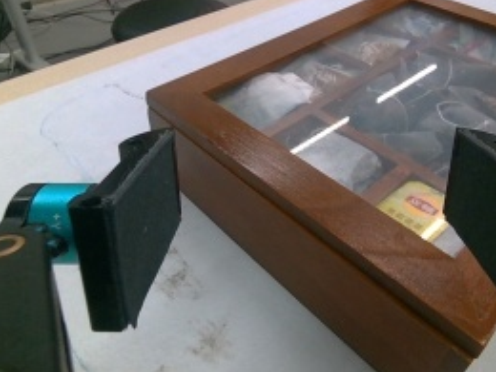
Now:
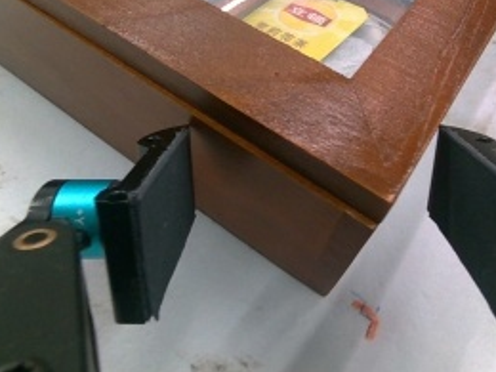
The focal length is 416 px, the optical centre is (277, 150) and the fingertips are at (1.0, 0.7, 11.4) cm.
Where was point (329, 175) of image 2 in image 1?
[441, 321]
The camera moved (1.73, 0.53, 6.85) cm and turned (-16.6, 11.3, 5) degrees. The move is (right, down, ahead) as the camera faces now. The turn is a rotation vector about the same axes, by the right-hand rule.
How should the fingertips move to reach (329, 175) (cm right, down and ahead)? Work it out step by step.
Match in image 1: (441, 321)
Lens distortion: small, but there's too little parallax to triangulate reliably
Depth by eye ≈ 8.2 cm
Right of the camera = (x − centre x) × depth / focal length = (329 − 277) × 8.2 / 416 = 1.0 cm
Down from the camera = (y − centre y) × depth / focal length = (175 − 150) × 8.2 / 416 = 0.5 cm
From the fingertips = (right, down, depth) − fingertips = (1.0, 0.5, 8.2) − (1.0, 0.7, 11.4) = (0.0, -0.2, -3.2) cm
Between the fingers? maybe
